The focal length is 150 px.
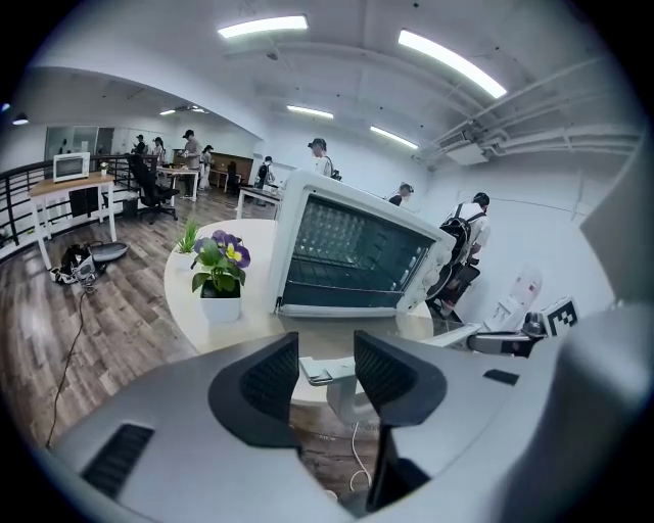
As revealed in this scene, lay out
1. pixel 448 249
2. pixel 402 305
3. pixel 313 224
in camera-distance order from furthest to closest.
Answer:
pixel 313 224 → pixel 402 305 → pixel 448 249

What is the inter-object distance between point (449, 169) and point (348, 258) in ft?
16.26

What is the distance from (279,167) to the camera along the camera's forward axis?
14.917 feet

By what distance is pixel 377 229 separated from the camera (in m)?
0.52

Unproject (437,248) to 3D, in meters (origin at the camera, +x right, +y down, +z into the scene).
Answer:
(0.273, -0.022, 0.325)

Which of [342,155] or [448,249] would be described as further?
[342,155]

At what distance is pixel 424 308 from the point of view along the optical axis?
519 mm

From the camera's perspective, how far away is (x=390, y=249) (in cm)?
45.9

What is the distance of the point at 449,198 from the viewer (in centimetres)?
309.7

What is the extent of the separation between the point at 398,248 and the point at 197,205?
3.99 meters

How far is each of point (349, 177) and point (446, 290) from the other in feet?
13.66

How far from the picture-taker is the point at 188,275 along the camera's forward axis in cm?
29.9

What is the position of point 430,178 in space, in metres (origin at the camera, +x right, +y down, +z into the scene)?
(3.430, -2.592, 4.102)

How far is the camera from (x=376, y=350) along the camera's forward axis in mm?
82

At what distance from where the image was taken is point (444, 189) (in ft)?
11.05

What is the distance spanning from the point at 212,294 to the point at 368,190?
5150 millimetres

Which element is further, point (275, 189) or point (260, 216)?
point (260, 216)
